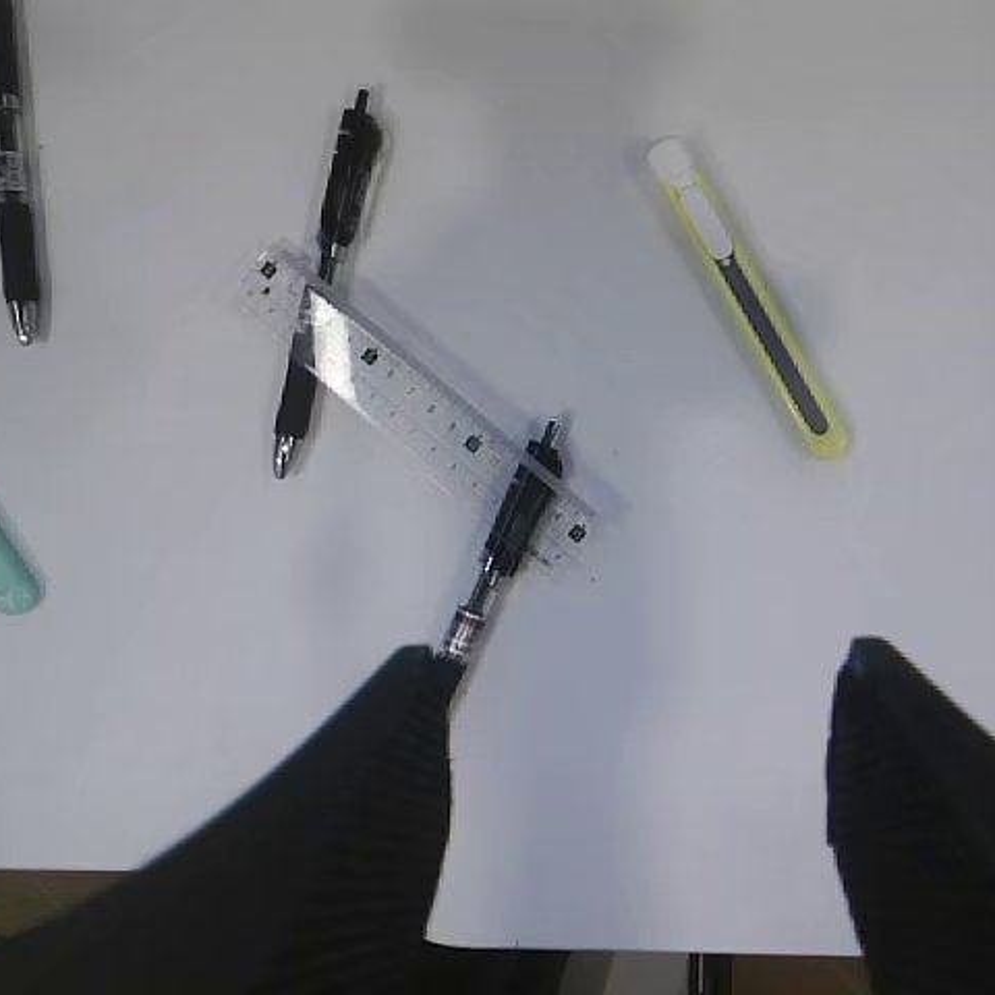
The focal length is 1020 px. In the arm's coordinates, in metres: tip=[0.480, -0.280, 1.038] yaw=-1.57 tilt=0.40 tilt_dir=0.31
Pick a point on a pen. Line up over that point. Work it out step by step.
Pen: at (357, 135)
Spot straight below the gripper: (702, 495)
Gap right in the picture ≈ -0.127 m
Gap up in the picture ≈ 0.132 m
Picture right, in the arm's axes = (cos(yaw), sin(yaw)) = (cos(-1.57), sin(-1.57)) = (0.001, -1.000)
Picture up, in the arm's axes = (-sin(yaw), cos(yaw)) = (1.000, 0.001)
Move = gap right × picture right + gap up × picture up = -0.127 × (0.001, -1.000) + 0.132 × (1.000, 0.001) = (0.132, 0.127) m
Target = tip + move = (0.480, -0.280) + (0.132, 0.127) = (0.612, -0.153) m
Length of the move = √(0.132² + 0.127²) = 0.183 m
Already lined up (within 0.02 m)? 0.183 ≥ 0.02, so no
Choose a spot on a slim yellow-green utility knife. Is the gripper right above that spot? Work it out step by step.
Slim yellow-green utility knife: at (757, 316)
Spot straight below the gripper: (702, 495)
Gap right in the picture ≈ 0.019 m
Gap up in the picture ≈ 0.065 m
Picture right, in the arm's axes = (cos(yaw), sin(yaw)) = (cos(-1.57), sin(-1.57)) = (0.001, -1.000)
Picture up, in the arm's axes = (-sin(yaw), cos(yaw)) = (1.000, 0.001)
Move = gap right × picture right + gap up × picture up = 0.019 × (0.001, -1.000) + 0.065 × (1.000, 0.001) = (0.065, -0.019) m
Target = tip + move = (0.480, -0.280) + (0.065, -0.019) = (0.545, -0.299) m
Length of the move = √(0.065² + (-0.019)²) = 0.068 m
Lined up (within 0.02 m)? 0.068 ≥ 0.02, so no
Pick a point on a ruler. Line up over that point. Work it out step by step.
Ruler: at (376, 374)
Spot straight below the gripper: (702, 495)
Gap right in the picture ≈ -0.119 m
Gap up in the picture ≈ 0.044 m
Picture right, in the arm's axes = (cos(yaw), sin(yaw)) = (cos(-1.57), sin(-1.57)) = (0.001, -1.000)
Picture up, in the arm's axes = (-sin(yaw), cos(yaw)) = (1.000, 0.001)
Move = gap right × picture right + gap up × picture up = -0.119 × (0.001, -1.000) + 0.044 × (1.000, 0.001) = (0.044, 0.119) m
Target = tip + move = (0.480, -0.280) + (0.044, 0.119) = (0.524, -0.161) m
Length of the move = √(0.044² + 0.119²) = 0.127 m
Already lined up (within 0.02 m)? 0.127 ≥ 0.02, so no
